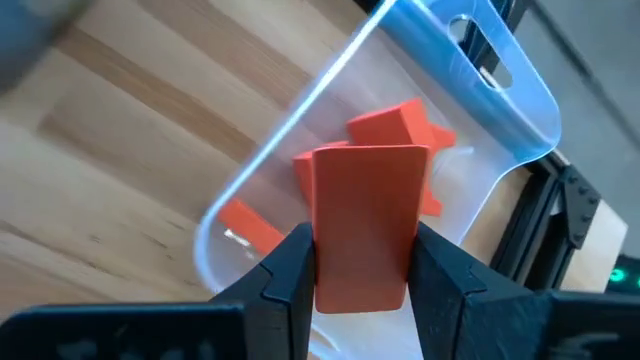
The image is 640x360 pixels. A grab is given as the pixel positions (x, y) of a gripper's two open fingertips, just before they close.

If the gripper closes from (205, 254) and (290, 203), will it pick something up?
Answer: Yes

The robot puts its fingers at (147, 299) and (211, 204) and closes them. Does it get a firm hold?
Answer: No

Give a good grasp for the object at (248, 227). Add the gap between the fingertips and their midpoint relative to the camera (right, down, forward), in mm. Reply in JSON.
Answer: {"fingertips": [[220, 243], [259, 194]], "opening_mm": 38, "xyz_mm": [-53, 23, 201]}

